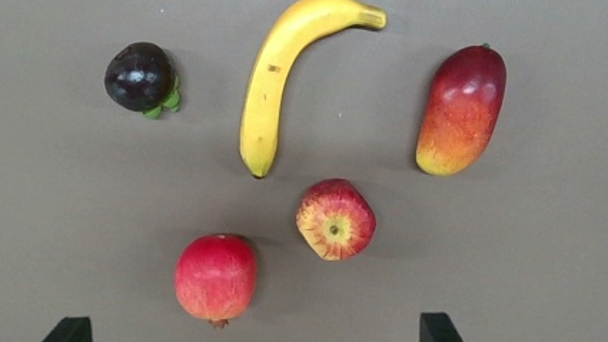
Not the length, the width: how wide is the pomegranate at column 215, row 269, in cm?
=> 7.2 cm.
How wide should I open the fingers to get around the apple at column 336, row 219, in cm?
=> 6.2 cm.
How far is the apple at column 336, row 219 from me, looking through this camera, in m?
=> 0.482 m.
